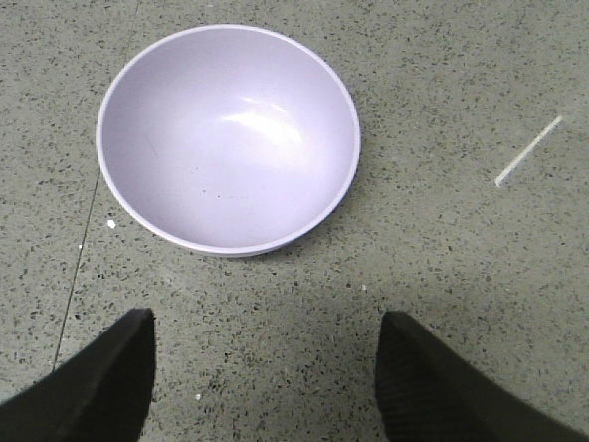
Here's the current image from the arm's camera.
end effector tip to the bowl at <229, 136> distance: 20 centimetres
